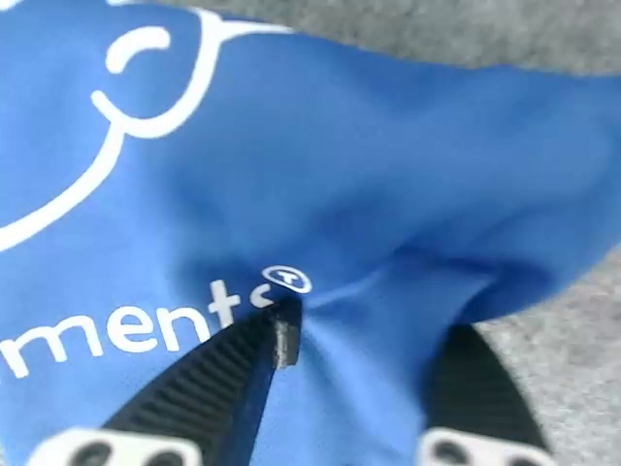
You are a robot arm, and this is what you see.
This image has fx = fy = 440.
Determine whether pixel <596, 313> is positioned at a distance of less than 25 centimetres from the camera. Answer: Yes.
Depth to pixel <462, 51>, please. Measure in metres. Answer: About 0.085 metres.
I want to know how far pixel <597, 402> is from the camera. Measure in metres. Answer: About 0.130 metres.
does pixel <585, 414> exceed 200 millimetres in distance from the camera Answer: No.
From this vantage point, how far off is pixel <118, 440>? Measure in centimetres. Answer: About 7.3 centimetres.
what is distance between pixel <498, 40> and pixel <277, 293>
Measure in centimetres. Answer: About 8.2 centimetres.
